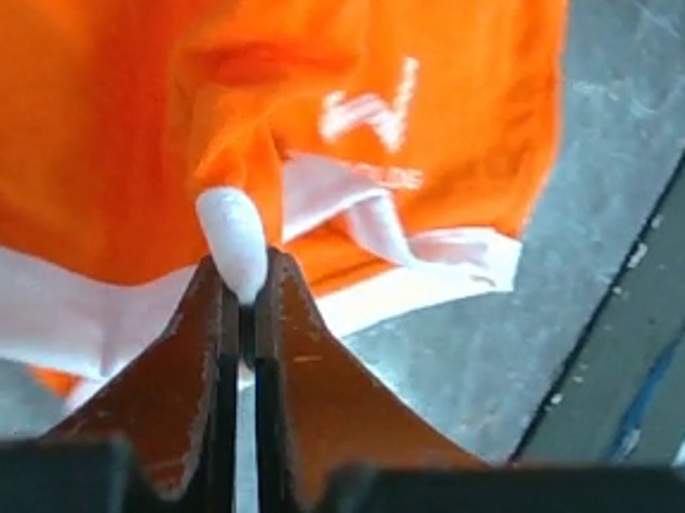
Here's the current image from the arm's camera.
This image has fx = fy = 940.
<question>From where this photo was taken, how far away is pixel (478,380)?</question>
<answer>Somewhere near 0.353 m.</answer>
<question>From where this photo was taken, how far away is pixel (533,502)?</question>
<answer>Somewhere near 0.035 m.</answer>
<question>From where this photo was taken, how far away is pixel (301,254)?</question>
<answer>Somewhere near 0.262 m.</answer>
